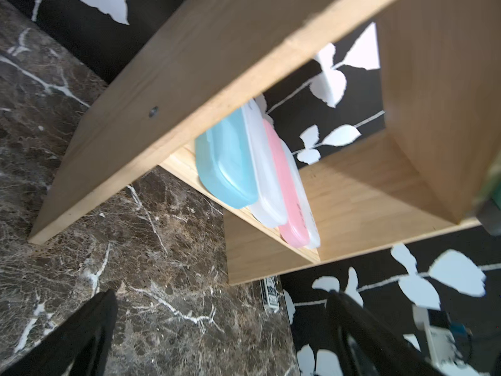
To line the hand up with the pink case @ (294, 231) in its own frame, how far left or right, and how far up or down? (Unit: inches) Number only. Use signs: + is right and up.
+3.5, -3.4
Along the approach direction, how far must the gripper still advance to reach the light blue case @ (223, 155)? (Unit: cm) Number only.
10.4
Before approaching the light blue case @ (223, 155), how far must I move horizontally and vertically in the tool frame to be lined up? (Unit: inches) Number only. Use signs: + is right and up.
-0.1, +1.1
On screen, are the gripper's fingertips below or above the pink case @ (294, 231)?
Below.
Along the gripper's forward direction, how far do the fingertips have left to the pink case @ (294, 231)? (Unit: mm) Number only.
152
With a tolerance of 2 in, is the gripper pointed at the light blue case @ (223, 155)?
Yes.
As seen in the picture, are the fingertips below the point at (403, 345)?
No.
